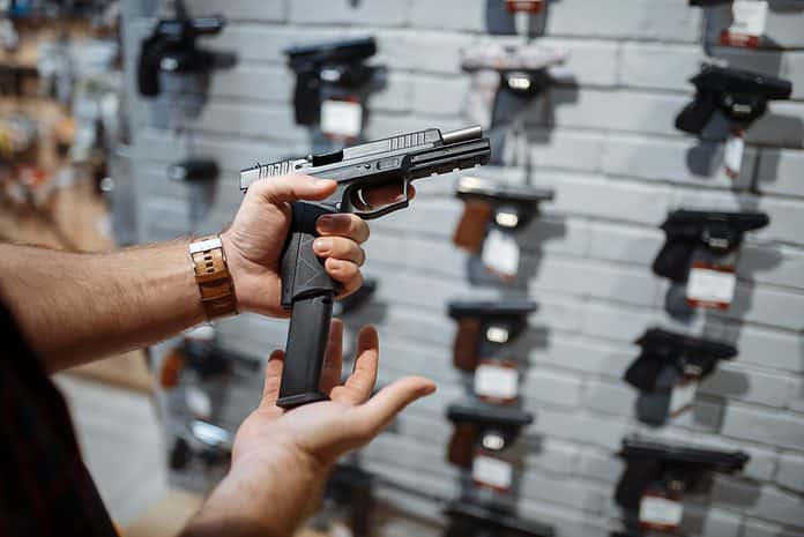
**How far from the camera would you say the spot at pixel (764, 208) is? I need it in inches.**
I'd estimate 28.3 in.

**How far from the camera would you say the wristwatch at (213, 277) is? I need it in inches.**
I'd estimate 25.1 in.

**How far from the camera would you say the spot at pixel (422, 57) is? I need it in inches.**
I'd estimate 31.5 in.

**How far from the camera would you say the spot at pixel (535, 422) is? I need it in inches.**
I'd estimate 34.1 in.

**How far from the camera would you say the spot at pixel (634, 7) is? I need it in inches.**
I'd estimate 28.2 in.

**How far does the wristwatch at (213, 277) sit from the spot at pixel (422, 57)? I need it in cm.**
Close to 32.6 cm.

